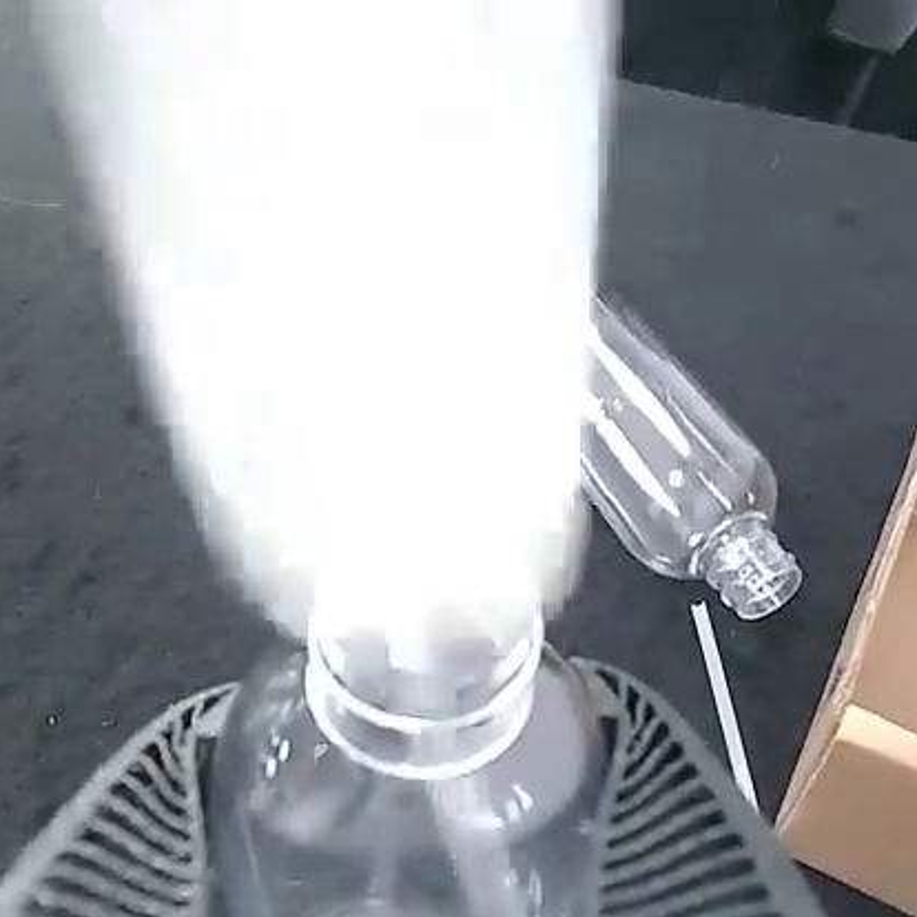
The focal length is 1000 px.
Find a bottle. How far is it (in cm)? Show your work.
Location: (681, 486)
Edges: (590, 388), (786, 599)
Span in pixels = √((786 − 590)² + (599 − 388)²) = 288 px
Actual span ≈ 7.6 cm
Depth = focal length × actual span ÷ span in pixels = 1000 × 7.6 ÷ 288 = 26.4 cm
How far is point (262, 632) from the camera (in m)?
0.248
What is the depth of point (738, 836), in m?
0.093
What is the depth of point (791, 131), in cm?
37.2
